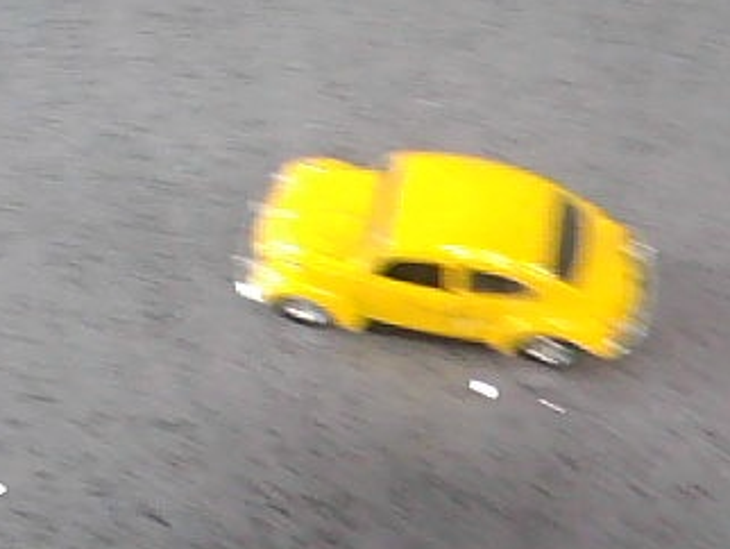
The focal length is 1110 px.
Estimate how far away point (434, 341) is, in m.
0.318
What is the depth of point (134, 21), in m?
0.379
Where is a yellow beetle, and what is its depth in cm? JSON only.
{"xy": [461, 246], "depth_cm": 28.8}
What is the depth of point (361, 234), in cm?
30.1
